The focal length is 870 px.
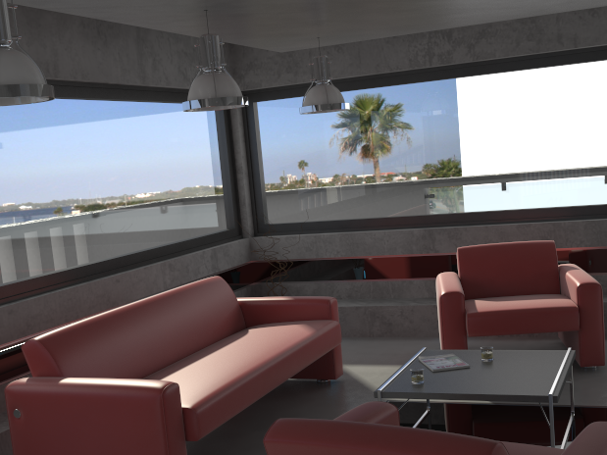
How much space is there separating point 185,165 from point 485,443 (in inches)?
237

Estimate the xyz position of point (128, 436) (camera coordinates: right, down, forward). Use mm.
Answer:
(-902, 1081, 4430)

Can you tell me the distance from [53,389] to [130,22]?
7.30 feet

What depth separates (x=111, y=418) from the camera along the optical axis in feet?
14.6

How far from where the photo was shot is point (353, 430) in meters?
2.74

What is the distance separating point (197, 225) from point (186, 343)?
2490mm

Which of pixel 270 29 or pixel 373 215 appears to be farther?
pixel 373 215

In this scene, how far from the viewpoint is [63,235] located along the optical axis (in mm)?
6464

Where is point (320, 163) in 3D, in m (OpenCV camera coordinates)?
(0.17, -0.64, 8.83)

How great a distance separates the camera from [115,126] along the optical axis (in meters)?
7.17

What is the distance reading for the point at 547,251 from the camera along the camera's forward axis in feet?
23.4

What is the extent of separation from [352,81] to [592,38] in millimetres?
2237

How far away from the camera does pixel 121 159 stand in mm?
7221

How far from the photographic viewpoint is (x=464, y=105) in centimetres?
822

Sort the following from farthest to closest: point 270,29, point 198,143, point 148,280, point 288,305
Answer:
point 198,143
point 148,280
point 288,305
point 270,29

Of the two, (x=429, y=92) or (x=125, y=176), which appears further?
(x=429, y=92)

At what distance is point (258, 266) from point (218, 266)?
0.75 meters

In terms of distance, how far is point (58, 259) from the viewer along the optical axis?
639 cm

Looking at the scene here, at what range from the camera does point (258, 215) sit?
9.10 meters

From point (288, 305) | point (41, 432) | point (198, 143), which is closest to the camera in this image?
point (41, 432)

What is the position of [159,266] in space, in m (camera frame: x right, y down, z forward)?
(-1.23, 0.33, 7.38)

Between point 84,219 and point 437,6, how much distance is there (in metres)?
3.06
